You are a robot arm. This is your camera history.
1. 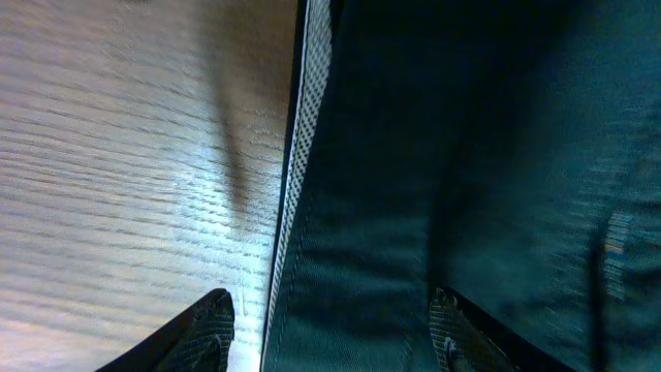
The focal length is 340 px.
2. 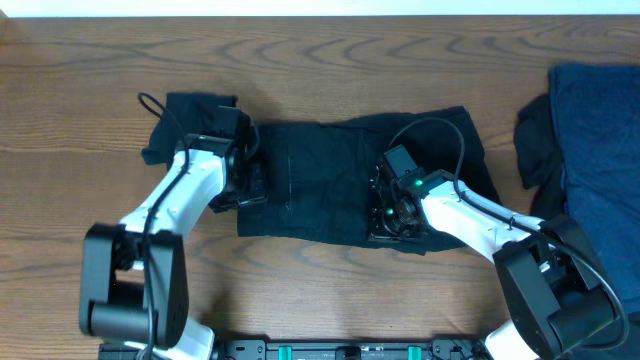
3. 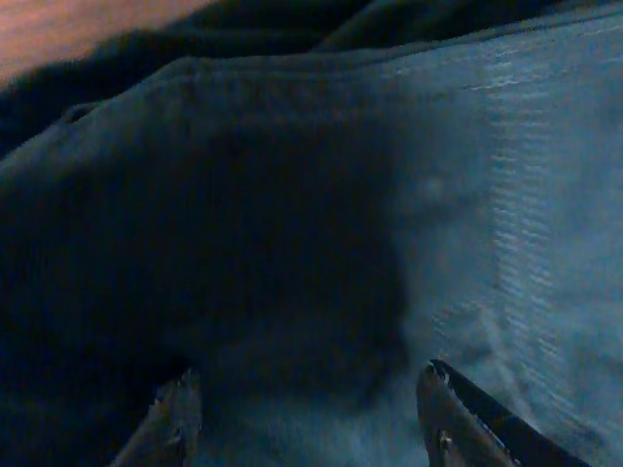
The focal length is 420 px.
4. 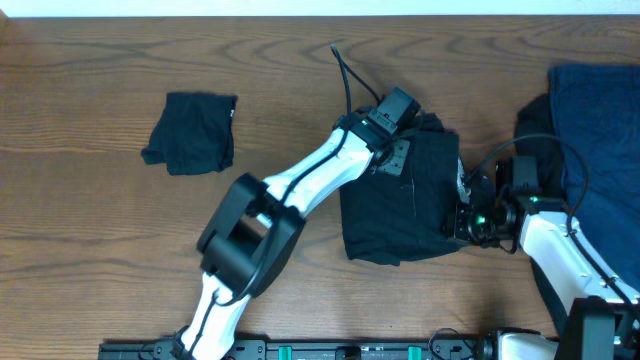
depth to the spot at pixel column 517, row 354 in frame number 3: 15 centimetres
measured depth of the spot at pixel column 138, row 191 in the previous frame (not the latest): 11 centimetres
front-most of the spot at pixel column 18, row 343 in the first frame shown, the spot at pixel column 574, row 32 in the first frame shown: the spot at pixel column 574, row 32 in the first frame shown
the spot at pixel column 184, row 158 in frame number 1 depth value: 11 centimetres
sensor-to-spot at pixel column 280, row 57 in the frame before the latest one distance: 12 centimetres
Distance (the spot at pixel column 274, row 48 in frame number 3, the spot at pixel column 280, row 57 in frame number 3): 1 centimetre
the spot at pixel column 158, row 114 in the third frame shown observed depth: 11 centimetres
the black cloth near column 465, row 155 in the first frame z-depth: 11 centimetres
